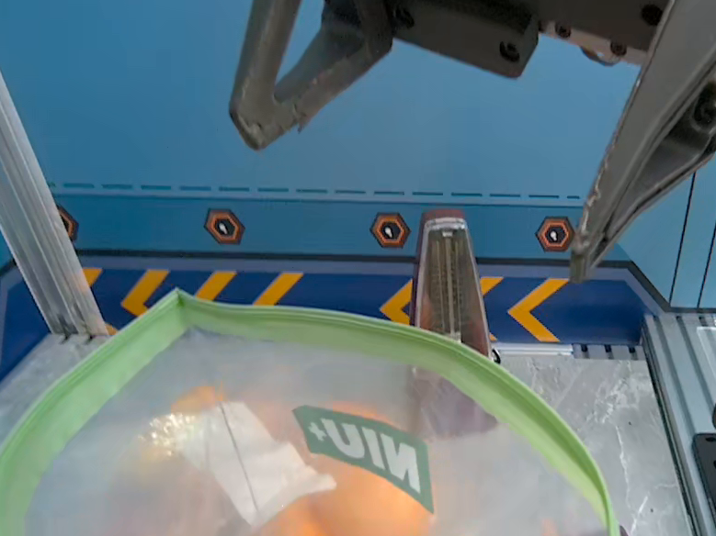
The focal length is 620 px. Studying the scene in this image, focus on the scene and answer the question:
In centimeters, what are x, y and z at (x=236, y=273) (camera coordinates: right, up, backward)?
(-13.9, -1.1, -84.1)

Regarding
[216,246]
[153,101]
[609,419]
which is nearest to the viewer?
[609,419]

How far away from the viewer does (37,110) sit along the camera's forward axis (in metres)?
0.795

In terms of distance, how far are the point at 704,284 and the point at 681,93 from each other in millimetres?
655

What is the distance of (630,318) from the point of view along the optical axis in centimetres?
73.6

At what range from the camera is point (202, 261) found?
0.844 meters

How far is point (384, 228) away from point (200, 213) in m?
0.214

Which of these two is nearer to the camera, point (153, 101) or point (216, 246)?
point (153, 101)

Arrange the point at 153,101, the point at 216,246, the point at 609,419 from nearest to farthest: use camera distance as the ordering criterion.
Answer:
the point at 609,419 < the point at 153,101 < the point at 216,246

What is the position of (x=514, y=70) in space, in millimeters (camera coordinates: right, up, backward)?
(54, 62, -211)

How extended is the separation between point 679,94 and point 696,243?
62.1cm

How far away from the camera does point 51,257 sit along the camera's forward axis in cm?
85.9

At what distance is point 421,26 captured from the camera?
22.3 cm

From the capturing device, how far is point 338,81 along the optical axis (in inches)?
8.55

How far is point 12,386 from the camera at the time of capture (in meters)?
0.773

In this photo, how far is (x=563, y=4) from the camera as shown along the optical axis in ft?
0.623

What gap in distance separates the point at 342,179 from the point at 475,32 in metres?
0.537

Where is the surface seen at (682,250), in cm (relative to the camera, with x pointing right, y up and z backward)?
(38.6, 2.5, -67.9)

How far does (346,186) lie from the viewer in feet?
2.460

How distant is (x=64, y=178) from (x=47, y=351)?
18.5 cm

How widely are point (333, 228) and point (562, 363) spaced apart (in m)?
0.311

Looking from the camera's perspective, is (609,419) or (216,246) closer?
(609,419)
